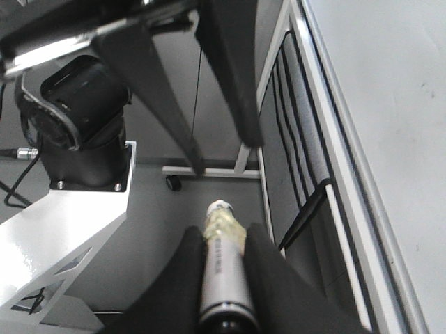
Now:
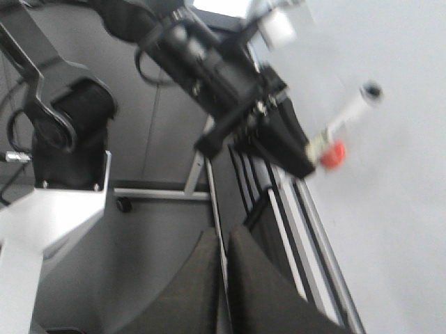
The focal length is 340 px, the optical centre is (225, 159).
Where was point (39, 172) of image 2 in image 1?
[51, 171]
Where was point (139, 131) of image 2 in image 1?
[183, 107]
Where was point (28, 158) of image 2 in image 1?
[37, 155]
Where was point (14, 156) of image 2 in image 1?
[26, 153]
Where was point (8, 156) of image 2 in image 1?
[20, 153]
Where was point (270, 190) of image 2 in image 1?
[327, 185]
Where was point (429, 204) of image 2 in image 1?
out of view
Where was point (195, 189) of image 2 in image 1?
[246, 167]
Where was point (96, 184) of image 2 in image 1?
[117, 184]
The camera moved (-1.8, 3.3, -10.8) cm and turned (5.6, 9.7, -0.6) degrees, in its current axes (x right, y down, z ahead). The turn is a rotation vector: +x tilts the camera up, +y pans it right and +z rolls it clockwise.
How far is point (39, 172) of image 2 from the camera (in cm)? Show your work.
Same point in image 1: (51, 171)
Lens distortion: small
With the camera's turn undone = (51, 171) rotated by (-5.6, -9.7, 0.6) degrees = (-32, 205)
Shift in x = -32 - 39 = -71 px
Pixels from centre = -32 - 225 = -257 px
Depth = (focal length * move right - pixels from centre * move ahead) / shift = (340 * (-1.8) - (-257) * (-10.8)) / (-71) = (-612 - 2775.6) / (-71) = -3387.6 / (-71) = 47.7 cm
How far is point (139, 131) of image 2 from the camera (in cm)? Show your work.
Same point in image 1: (183, 107)
Lens distortion: small
With the camera's turn undone = (183, 107) rotated by (-5.6, -9.7, 0.6) degrees = (124, 139)
Shift in x = 124 - 139 = -15 px
Pixels from centre = 124 - 225 = -101 px
Depth = (focal length * move right - pixels from centre * move ahead) / shift = (340 * (-1.8) - (-101) * (-10.8)) / (-15) = (-612 - 1090.8) / (-15) = -1702.8 / (-15) = 113.5 cm
